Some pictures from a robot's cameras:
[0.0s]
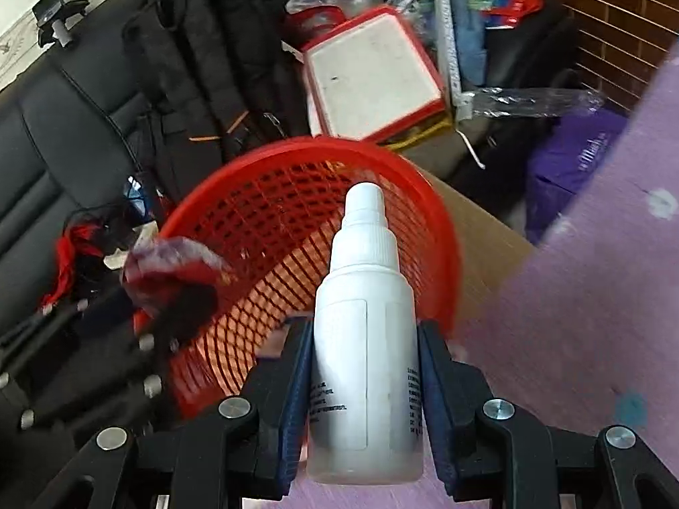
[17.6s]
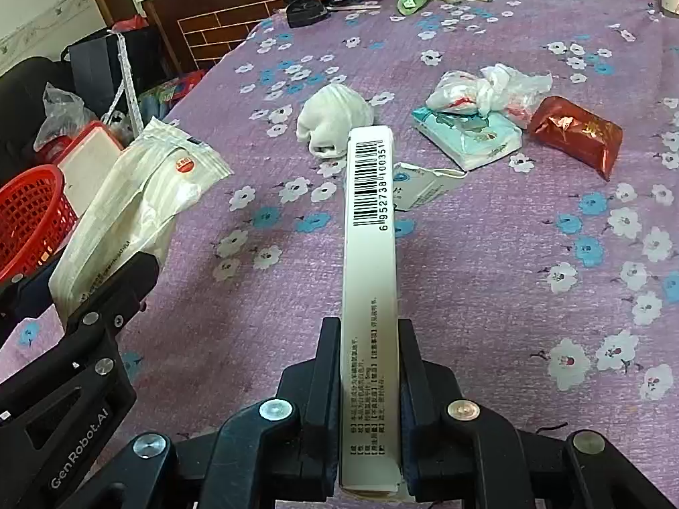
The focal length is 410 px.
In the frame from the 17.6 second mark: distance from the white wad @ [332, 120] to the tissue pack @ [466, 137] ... 9.8 cm
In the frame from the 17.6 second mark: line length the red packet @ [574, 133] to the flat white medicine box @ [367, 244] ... 21.7 cm
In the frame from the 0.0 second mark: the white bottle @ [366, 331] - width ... 2.8 cm
